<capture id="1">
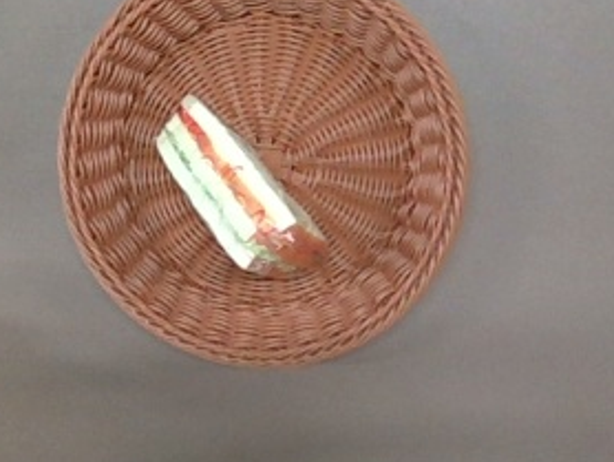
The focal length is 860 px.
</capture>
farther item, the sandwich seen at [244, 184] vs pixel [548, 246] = pixel [548, 246]
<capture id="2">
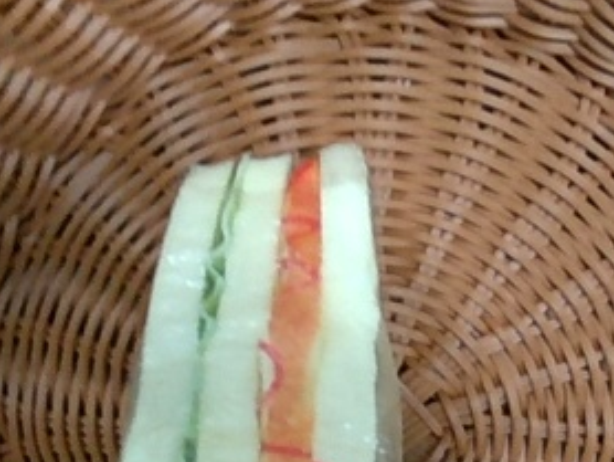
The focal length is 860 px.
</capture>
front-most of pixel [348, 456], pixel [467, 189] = pixel [348, 456]
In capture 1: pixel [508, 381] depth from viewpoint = 27.3 in
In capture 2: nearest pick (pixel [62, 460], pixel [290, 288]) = pixel [290, 288]
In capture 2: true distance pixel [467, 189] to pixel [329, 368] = 3.1 in
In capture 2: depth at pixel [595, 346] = 9.1 in
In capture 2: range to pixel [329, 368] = 6.7 in
